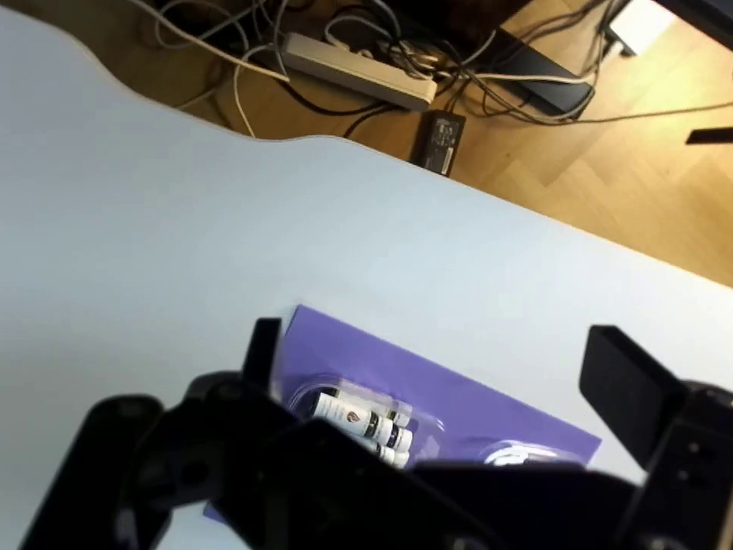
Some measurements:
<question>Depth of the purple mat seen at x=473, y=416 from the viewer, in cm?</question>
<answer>Depth: 55.7 cm.</answer>
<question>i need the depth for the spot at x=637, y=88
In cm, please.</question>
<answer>Maybe 122.4 cm.</answer>
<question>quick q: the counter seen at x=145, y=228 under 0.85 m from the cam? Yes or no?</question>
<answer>Yes.</answer>
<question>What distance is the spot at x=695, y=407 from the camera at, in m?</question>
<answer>Roughly 0.117 m.</answer>
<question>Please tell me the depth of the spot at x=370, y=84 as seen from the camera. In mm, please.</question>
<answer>Around 1131 mm.</answer>
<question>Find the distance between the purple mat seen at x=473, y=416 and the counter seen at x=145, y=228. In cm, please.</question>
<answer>They're about 36.4 cm apart.</answer>
